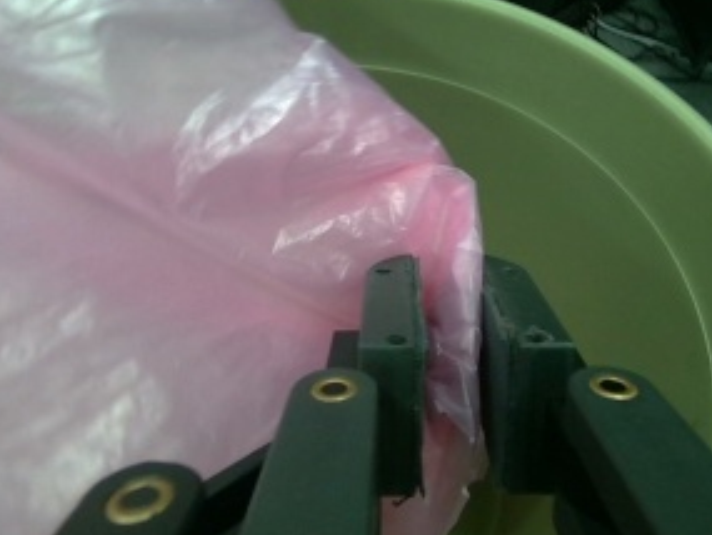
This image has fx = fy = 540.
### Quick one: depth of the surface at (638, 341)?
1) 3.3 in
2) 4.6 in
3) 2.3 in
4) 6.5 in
4) 6.5 in

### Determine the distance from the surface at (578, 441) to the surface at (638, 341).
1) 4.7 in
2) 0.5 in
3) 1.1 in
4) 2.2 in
1) 4.7 in

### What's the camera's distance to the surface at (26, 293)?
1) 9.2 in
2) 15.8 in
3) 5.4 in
3) 5.4 in

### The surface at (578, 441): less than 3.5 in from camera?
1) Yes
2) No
1) Yes

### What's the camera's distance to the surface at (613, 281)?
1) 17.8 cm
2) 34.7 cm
1) 17.8 cm

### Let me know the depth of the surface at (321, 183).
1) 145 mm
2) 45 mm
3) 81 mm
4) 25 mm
1) 145 mm

